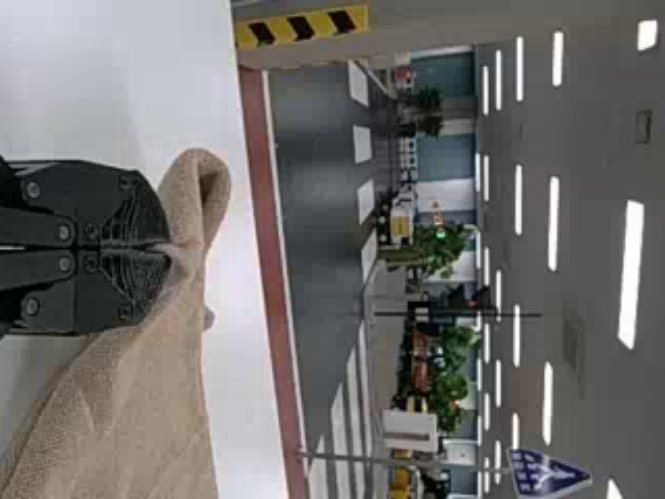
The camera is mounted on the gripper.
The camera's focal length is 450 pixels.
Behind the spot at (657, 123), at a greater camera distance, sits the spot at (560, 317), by 2.70 metres.
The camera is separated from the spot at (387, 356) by 9.20 metres.
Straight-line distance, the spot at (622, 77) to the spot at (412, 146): 9.70 metres.
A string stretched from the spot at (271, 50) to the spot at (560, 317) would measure 5.35 metres.
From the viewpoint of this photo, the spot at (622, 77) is 3.92 metres away.
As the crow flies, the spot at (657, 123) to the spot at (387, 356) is 6.75 metres.
